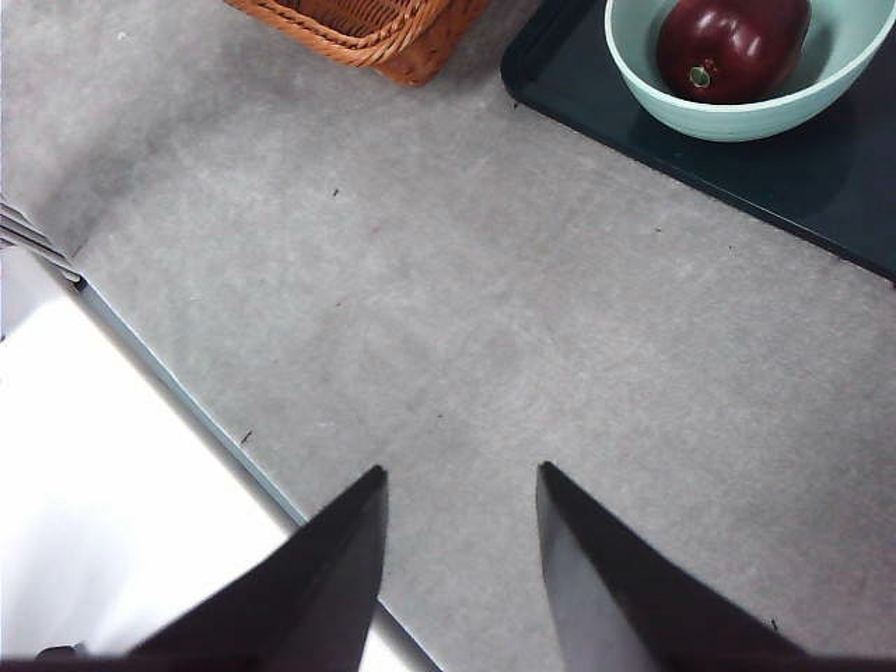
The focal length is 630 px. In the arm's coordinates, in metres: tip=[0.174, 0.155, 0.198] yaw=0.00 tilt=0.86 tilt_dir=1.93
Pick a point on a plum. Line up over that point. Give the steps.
Plum: at (731, 46)
Spot straight below the gripper: (611, 558)
Error right in the image ≈ 0.080 m
Error up in the image ≈ 0.207 m
Image right, in the arm's axes = (cos(yaw), sin(yaw)) = (cos(0.00), sin(0.00)) = (1.000, 0.000)
Image up, in the arm's axes = (-sin(yaw), cos(yaw)) = (0.000, 1.000)
Move = error right * image right + error up * image up = 0.080 * (1.000, 0.000) + 0.207 * (0.000, 1.000) = (0.080, 0.207) m
New position = tip + move = (0.174, 0.155) + (0.080, 0.207) = (0.254, 0.362) m
Distance to move = sqrt(0.080^2 + 0.207^2) = 0.222 m
Already lined up (within 0.02 m)? 0.222 >= 0.02, so no
